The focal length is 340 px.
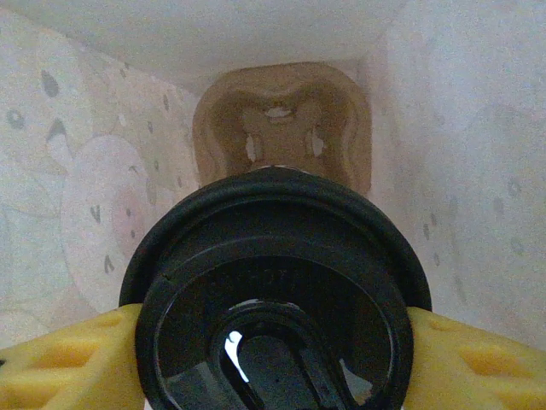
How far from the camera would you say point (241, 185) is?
82mm

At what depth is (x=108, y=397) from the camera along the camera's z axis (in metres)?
0.07

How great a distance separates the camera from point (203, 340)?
7.6 cm

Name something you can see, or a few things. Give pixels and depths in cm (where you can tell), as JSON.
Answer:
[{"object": "brown pulp cup carrier", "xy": [281, 111]}, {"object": "patterned paper bag", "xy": [51, 171]}, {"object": "takeout coffee", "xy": [273, 290], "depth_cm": 7.4}]

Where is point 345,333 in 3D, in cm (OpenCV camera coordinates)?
(1.7, 2.9, 7.6)

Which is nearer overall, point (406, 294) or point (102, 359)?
point (102, 359)

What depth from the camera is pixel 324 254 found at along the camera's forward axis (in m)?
0.07

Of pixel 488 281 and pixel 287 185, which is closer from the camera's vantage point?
pixel 287 185

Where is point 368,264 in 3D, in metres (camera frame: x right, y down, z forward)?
(0.021, 0.013, 0.072)

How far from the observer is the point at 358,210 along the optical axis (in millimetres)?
83

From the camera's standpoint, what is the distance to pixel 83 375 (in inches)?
2.37

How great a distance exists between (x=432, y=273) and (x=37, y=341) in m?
0.15

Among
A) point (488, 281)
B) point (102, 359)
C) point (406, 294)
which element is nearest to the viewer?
point (102, 359)

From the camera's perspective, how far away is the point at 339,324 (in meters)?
0.08

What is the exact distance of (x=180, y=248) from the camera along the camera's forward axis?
0.08m

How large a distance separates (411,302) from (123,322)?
74 millimetres

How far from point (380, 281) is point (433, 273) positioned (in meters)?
0.09

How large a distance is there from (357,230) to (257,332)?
0.04 metres
